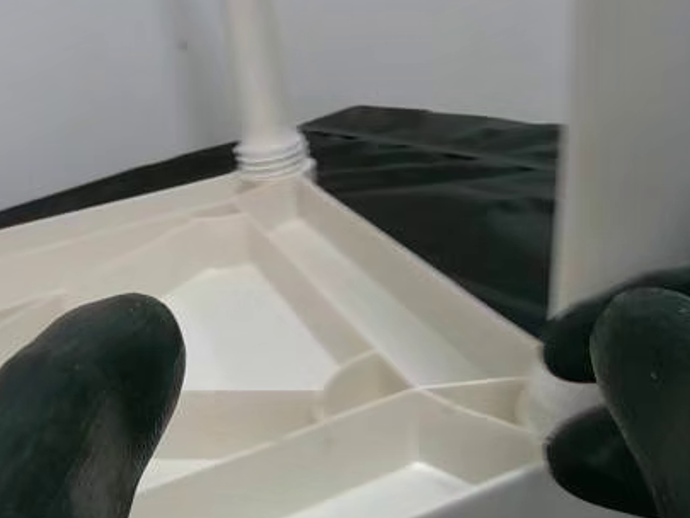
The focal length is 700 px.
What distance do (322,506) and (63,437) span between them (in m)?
0.173

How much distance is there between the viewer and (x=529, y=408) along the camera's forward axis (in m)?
0.210

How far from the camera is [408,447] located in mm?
232

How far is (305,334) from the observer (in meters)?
0.337

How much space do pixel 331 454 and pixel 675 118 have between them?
0.459 ft

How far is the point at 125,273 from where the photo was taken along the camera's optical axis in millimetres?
411

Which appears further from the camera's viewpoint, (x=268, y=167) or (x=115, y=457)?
(x=268, y=167)

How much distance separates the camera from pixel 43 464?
2.42 inches

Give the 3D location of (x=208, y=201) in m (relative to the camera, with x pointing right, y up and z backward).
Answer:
(-0.089, 0.037, -0.447)

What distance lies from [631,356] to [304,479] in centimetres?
15.0

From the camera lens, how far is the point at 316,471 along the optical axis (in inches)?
8.74

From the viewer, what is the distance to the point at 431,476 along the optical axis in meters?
0.229

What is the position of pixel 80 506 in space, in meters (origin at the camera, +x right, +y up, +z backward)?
(-0.025, -0.024, -0.065)

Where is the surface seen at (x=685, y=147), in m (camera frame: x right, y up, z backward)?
(0.081, 0.027, -0.166)

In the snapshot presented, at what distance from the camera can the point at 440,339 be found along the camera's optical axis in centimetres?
29.1

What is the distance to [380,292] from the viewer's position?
1.144ft

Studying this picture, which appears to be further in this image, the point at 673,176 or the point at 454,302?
the point at 454,302

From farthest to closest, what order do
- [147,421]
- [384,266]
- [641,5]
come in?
[384,266], [641,5], [147,421]

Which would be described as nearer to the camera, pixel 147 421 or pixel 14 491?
pixel 14 491

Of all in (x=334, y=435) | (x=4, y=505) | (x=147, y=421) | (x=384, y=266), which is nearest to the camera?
(x=4, y=505)

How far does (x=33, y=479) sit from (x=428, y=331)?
249 mm

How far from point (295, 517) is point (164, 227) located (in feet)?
0.830
